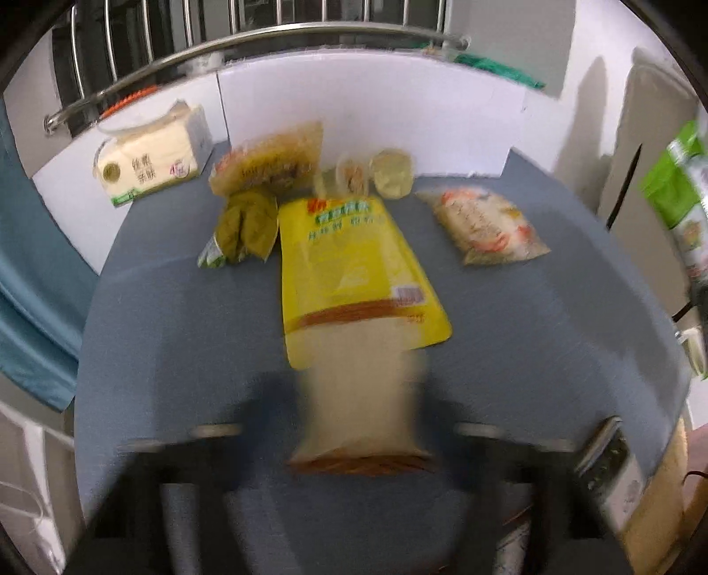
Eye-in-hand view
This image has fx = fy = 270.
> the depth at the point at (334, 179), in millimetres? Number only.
185
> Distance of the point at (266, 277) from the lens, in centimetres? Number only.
16.4
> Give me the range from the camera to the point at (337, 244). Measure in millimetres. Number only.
158
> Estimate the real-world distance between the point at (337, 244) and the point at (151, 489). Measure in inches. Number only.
5.9
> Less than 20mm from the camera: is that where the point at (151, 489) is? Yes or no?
no
